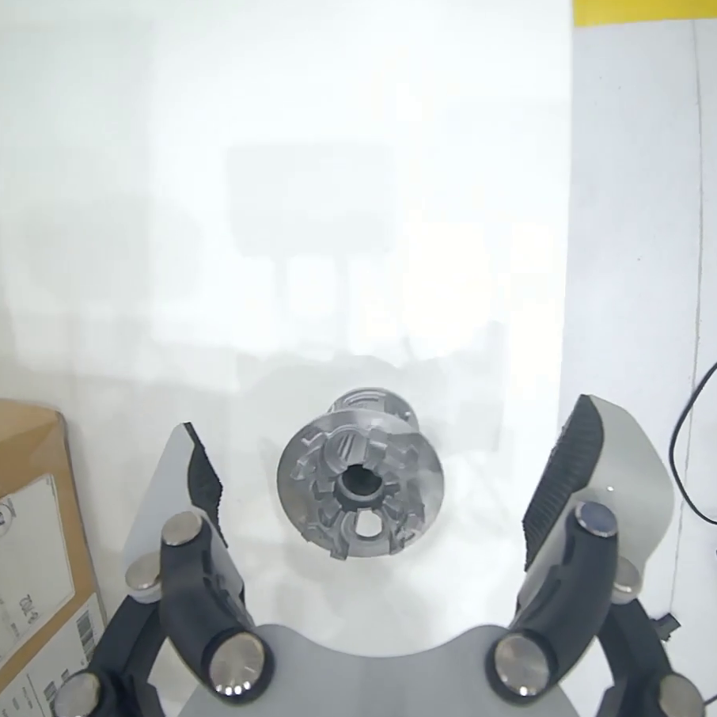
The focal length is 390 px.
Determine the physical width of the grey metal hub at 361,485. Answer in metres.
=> 0.05
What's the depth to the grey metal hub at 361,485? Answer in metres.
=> 0.13
